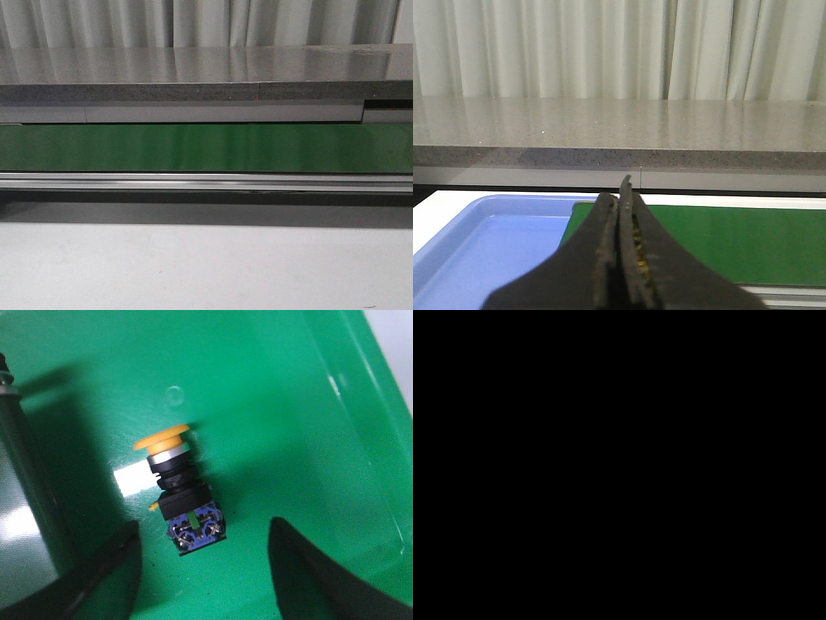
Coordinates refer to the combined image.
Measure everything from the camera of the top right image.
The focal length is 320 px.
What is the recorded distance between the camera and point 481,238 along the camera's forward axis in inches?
18.09

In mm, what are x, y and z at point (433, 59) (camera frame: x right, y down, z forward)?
(-586, -259, 1010)

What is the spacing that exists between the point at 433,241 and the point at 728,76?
2.873ft

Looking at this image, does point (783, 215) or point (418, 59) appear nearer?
point (783, 215)

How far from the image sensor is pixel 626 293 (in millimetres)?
70

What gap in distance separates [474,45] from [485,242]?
29.81 inches

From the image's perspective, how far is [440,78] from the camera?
102.6 centimetres

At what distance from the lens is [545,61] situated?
1004mm

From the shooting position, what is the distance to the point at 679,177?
1.976 ft

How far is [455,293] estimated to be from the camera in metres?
0.358

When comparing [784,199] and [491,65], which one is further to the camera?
[491,65]

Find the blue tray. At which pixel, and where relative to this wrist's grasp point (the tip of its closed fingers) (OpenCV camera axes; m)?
(490, 238), offset (-0.185, 0.105, 0.344)

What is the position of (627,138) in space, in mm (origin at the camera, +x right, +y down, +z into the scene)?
(15, -7, 635)

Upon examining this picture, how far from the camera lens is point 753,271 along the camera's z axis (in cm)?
32.0

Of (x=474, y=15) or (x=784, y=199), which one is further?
(x=474, y=15)

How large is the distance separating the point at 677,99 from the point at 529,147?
22.31 inches

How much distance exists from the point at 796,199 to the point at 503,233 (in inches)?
18.92

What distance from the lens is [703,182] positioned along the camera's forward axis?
23.83 inches
